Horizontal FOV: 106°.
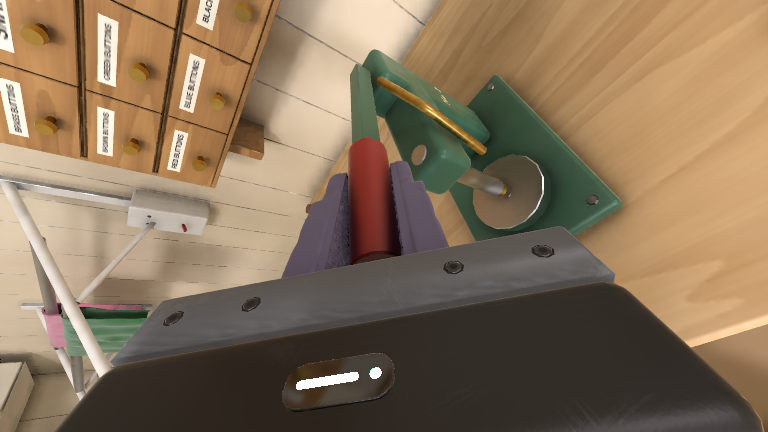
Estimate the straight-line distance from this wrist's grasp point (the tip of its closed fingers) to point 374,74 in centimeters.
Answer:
15.1

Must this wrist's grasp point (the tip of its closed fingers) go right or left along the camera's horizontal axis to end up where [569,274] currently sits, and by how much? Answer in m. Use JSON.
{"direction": "right", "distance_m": 0.045}

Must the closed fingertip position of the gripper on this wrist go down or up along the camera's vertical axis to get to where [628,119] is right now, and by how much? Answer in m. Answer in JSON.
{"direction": "up", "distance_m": 0.070}

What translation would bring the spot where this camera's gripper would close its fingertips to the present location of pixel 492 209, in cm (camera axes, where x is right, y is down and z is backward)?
(12.9, 1.2, -14.2)

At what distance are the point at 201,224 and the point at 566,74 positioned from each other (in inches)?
32.93

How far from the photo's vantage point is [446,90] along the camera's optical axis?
478mm

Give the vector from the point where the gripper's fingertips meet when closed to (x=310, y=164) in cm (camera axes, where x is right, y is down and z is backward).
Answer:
(-19.0, -11.8, -59.6)

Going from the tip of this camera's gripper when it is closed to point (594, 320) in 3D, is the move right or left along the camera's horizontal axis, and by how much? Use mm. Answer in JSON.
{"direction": "right", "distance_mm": 43}

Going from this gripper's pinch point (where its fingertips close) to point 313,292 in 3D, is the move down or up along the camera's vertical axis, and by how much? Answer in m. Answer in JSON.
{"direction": "down", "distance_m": 0.038}

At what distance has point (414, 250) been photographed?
0.095 metres

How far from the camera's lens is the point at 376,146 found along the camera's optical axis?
179 mm

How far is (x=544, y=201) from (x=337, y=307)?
284 millimetres

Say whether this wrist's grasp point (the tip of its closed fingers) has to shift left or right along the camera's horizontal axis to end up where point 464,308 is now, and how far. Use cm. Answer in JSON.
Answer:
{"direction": "right", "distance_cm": 2.3}

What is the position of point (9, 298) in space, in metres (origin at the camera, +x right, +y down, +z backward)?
(-1.148, 0.253, -0.893)

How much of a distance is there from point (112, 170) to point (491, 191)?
0.806 meters

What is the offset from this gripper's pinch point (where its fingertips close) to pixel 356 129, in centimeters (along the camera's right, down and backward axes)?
(-1.2, -4.1, -2.0)

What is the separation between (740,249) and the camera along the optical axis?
8.03 inches

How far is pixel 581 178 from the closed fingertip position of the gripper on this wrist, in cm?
21.6

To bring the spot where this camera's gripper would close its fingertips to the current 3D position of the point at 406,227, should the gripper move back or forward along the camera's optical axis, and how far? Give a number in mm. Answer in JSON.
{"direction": "back", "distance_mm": 75}

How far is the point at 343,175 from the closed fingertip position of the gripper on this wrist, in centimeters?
2.0
